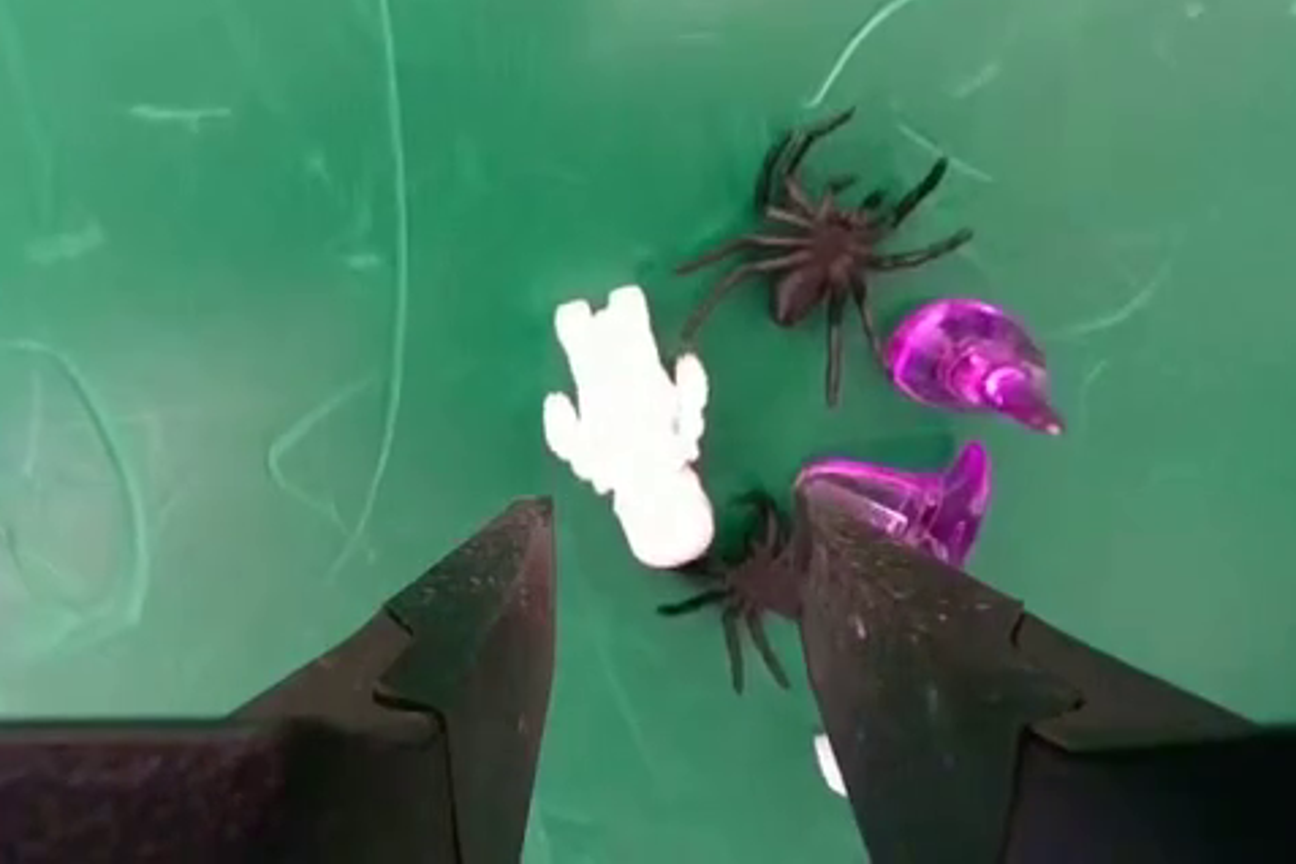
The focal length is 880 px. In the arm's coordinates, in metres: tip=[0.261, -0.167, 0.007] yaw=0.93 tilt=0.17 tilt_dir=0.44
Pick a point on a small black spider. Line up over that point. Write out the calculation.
Small black spider: pixel (759, 588)
Where the gripper would land: (669, 514)
Error right in the picture ~ 0.015 m
Error up in the picture ~ -0.017 m
Picture right, in the arm's axes = (cos(yaw), sin(yaw)) = (cos(0.93), sin(0.93)) = (0.598, 0.802)
Picture up, in the arm's axes = (-sin(yaw), cos(yaw)) = (-0.802, 0.598)
Move = error right * picture right + error up * picture up = 0.015 * (0.598, 0.802) + (-0.017) * (-0.802, 0.598) = (0.023, 0.002) m
Goal = tip + move = (0.261, -0.167) + (0.023, 0.002) = (0.284, -0.165) m
Length of the move = sqrt(0.023**2 + 0.002**2) = 0.023 m
Lined up already (within 0.02 m)? 0.023 >= 0.02, so no
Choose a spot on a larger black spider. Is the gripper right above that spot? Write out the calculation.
Larger black spider: pixel (821, 254)
Where the gripper would land: (669, 514)
Error right in the picture ~ 0.020 m
Error up in the picture ~ 0.032 m
Picture right, in the arm's axes = (cos(yaw), sin(yaw)) = (cos(0.93), sin(0.93)) = (0.598, 0.802)
Picture up, in the arm's axes = (-sin(yaw), cos(yaw)) = (-0.802, 0.598)
Move = error right * picture right + error up * picture up = 0.020 * (0.598, 0.802) + 0.032 * (-0.802, 0.598) = (-0.014, 0.035) m
Goal = tip + move = (0.261, -0.167) + (-0.014, 0.035) = (0.247, -0.132) m
Length of the move = sqrt((-0.014)**2 + 0.035**2) = 0.038 m
Lined up (within 0.02 m)? 0.038 >= 0.02, so no
